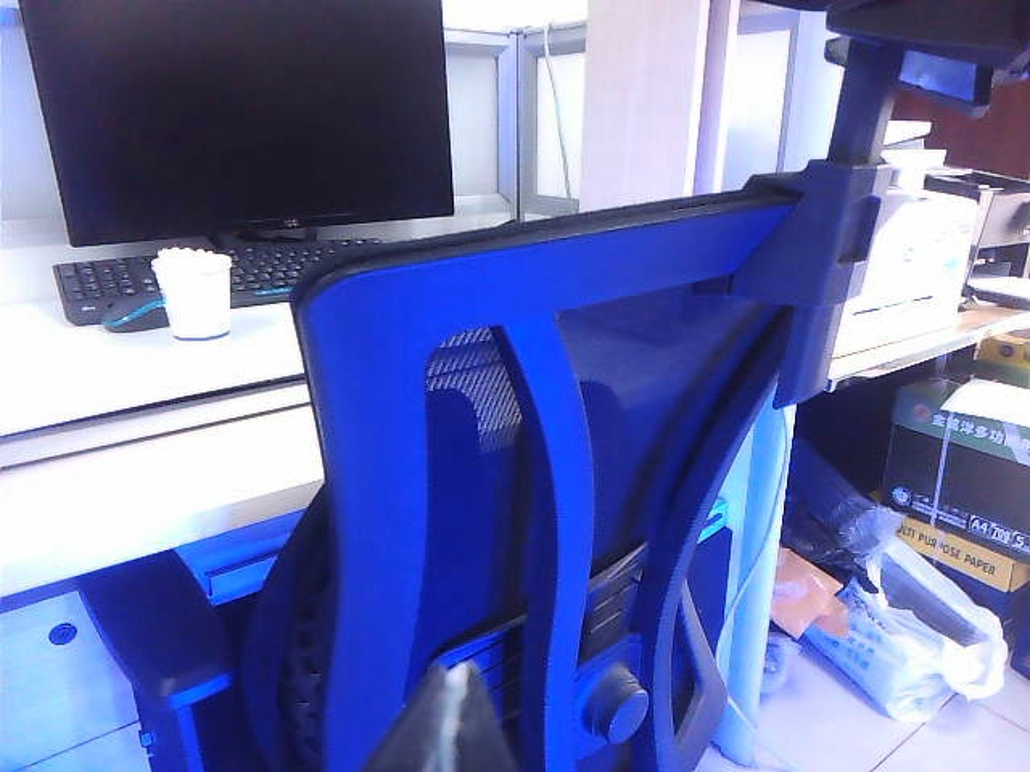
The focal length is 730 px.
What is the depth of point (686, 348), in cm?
47.2
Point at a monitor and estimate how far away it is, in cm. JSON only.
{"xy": [242, 105], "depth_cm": 102.0}
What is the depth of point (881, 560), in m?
1.500
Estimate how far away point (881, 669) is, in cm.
132.4
